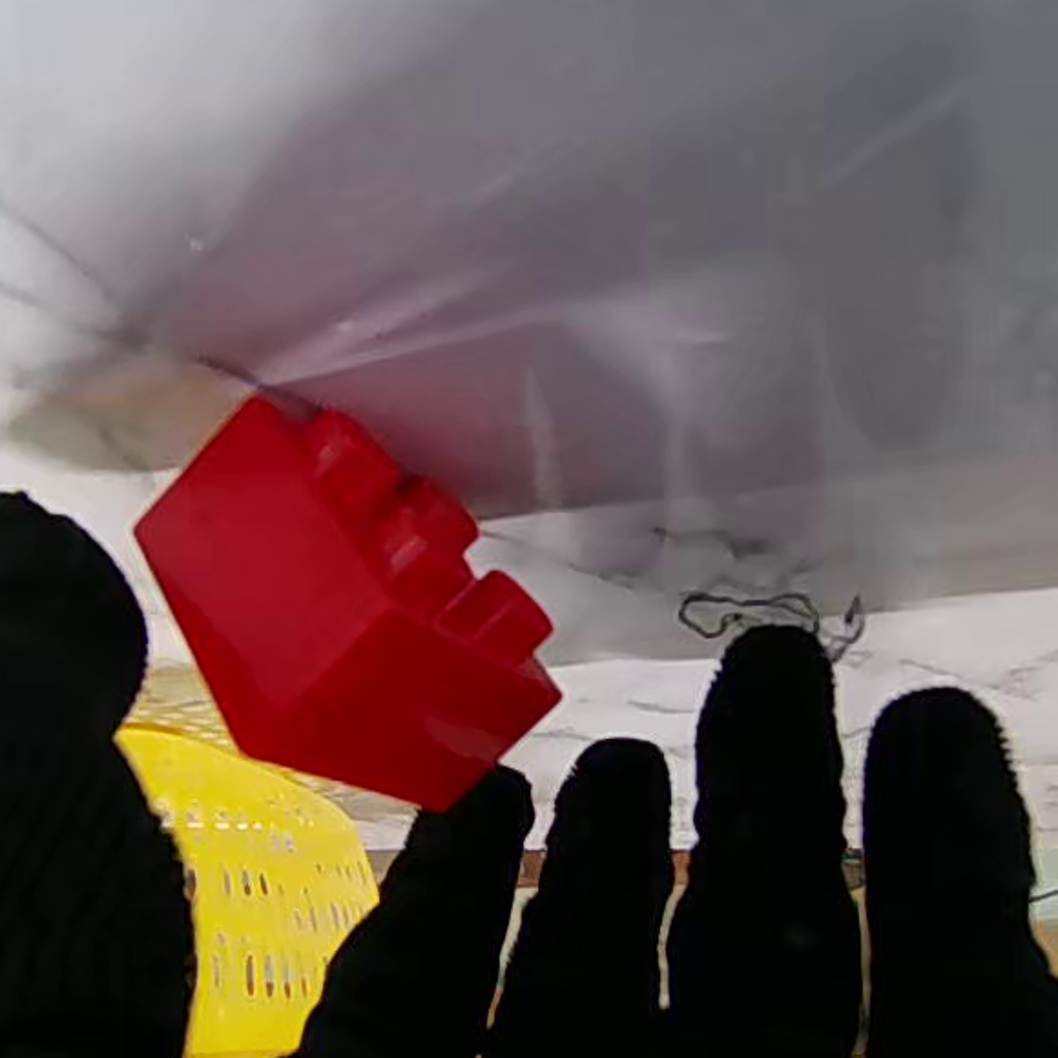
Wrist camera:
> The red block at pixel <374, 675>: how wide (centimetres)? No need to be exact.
4 centimetres.
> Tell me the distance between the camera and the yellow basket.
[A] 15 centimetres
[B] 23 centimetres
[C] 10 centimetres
[B] 23 centimetres
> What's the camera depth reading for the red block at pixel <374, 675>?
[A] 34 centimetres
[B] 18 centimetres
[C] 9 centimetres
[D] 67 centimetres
[C] 9 centimetres
